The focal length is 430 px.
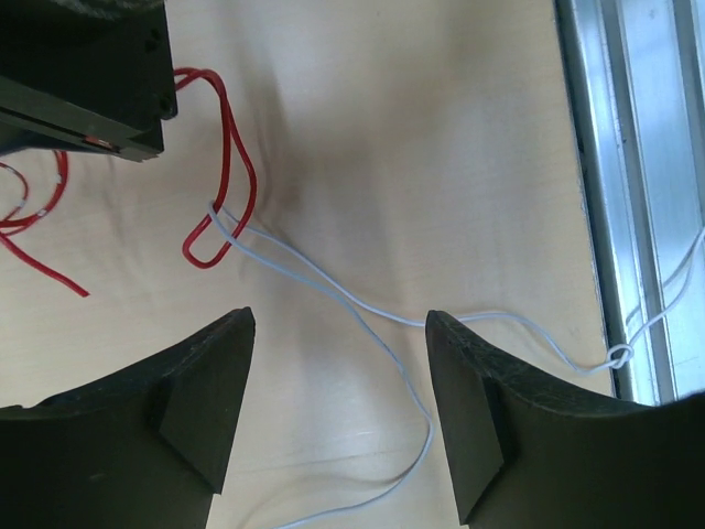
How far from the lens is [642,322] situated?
0.638ft

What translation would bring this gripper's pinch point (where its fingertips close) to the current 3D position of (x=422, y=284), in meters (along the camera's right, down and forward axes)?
(0.037, -0.010, 0.050)

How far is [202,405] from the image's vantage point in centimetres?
10.3

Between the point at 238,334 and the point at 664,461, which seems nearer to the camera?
the point at 664,461

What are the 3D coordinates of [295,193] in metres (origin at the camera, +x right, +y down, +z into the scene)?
(-0.028, -0.036, 0.200)

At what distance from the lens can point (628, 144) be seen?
189 mm

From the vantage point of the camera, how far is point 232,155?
7.90 inches

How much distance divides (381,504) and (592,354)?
0.123 metres

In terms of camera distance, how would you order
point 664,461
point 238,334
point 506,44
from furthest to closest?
point 506,44, point 238,334, point 664,461

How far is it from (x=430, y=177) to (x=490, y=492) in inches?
5.56

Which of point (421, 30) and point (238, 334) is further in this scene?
point (421, 30)

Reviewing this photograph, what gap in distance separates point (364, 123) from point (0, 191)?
18.0 centimetres

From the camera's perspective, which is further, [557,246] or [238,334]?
[557,246]

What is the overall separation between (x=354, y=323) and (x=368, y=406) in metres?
0.040

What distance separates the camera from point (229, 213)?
0.665 feet

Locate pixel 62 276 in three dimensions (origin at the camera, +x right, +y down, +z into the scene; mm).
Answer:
(-144, 3, 209)

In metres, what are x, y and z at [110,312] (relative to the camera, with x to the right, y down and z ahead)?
(-0.120, 0.020, 0.210)

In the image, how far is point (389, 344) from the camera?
0.203 m

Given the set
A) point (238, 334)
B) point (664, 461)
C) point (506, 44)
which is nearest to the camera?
point (664, 461)

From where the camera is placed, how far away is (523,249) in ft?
0.641

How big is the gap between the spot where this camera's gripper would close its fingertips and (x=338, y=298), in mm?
53

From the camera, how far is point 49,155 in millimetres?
206

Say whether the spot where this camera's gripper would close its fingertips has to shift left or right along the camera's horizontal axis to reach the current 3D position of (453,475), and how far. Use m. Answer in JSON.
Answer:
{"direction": "right", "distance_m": 0.032}

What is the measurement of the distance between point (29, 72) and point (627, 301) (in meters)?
0.223

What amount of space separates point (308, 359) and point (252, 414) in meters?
0.040

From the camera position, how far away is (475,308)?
0.199 meters

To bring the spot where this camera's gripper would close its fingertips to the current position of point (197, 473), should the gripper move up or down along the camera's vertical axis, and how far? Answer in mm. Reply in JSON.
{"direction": "down", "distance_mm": 31}
